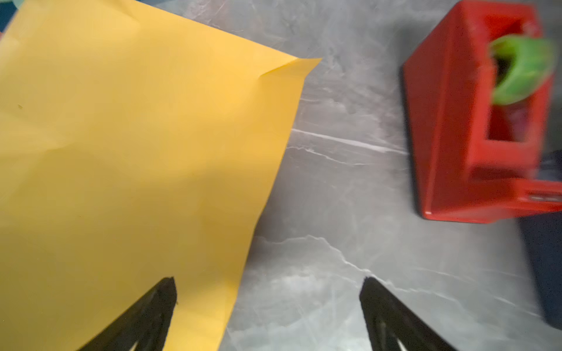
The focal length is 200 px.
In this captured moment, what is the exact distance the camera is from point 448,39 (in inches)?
5.99

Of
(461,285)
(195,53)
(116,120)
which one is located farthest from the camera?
(195,53)

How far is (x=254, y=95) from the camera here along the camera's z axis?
203 millimetres

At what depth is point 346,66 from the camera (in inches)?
8.44

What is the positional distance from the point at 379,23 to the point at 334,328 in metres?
0.302

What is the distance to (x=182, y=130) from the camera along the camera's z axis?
0.191 m

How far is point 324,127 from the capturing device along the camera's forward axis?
19.6 centimetres

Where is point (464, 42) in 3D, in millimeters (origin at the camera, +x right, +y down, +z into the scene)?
(143, -93, 144)

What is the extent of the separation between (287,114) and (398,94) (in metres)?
0.121

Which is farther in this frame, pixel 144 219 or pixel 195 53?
pixel 195 53

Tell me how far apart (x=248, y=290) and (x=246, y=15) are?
27.1cm

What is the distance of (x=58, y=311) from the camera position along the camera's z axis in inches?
5.93

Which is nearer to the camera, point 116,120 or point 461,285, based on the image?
point 461,285

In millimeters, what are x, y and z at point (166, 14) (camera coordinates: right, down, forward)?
(-120, -176, 226)

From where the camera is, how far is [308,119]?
0.198 meters

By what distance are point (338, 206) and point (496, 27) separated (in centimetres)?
17.3

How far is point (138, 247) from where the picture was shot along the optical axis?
0.164m

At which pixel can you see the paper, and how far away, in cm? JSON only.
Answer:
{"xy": [137, 167], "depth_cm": 18.1}
